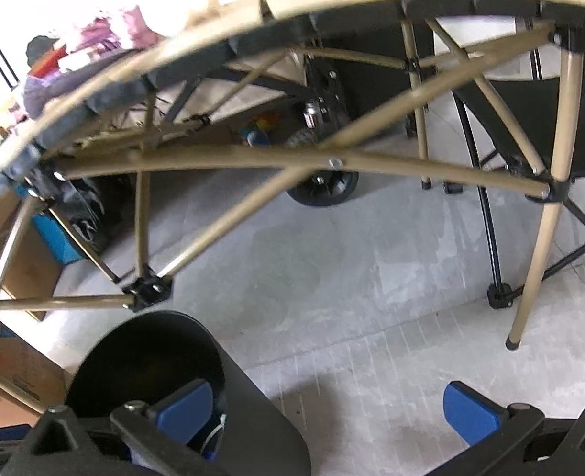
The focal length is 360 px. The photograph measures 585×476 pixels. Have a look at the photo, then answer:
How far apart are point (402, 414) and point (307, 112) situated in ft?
2.39

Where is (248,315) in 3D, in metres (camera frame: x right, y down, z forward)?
(-0.085, 0.148, 0.673)

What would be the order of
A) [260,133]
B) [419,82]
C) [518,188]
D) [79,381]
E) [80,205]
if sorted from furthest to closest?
1. [260,133]
2. [80,205]
3. [419,82]
4. [79,381]
5. [518,188]

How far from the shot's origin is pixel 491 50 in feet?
0.65

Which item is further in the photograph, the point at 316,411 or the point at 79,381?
the point at 316,411

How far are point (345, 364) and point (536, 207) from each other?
1.779 ft

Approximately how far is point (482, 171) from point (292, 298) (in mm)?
476

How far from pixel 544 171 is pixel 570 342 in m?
0.35

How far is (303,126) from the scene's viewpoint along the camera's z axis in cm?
116.4

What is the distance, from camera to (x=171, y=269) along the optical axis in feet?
1.03

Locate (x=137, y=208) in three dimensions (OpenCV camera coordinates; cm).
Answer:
(-17.4, -3.8, 37.4)

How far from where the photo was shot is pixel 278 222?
2.771 ft

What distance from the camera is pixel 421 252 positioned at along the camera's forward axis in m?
0.66

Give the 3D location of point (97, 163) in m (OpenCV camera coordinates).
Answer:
(-0.136, -0.057, 0.219)

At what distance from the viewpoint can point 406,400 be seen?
0.46 metres

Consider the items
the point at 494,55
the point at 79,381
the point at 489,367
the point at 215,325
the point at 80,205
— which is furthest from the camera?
the point at 80,205

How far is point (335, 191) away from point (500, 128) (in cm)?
43.3

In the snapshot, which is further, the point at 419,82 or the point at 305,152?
the point at 419,82

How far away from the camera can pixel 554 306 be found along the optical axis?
18.97 inches

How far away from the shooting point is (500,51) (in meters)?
0.19

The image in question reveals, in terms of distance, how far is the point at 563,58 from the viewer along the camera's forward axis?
0.19 m

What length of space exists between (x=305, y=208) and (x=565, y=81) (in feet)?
2.23
